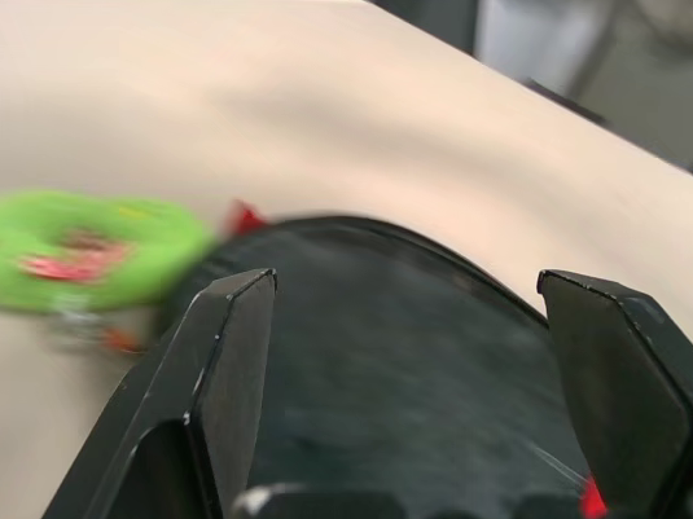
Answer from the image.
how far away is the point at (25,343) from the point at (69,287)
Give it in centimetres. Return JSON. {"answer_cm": 2.1}
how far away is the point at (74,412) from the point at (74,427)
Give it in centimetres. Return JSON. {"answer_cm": 0.6}
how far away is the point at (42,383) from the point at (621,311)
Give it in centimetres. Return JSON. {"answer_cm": 15.7}
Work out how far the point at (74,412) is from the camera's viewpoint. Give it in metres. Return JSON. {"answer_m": 0.151}
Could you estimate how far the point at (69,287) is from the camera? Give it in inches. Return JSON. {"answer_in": 6.7}
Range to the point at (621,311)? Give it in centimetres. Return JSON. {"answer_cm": 7.5}
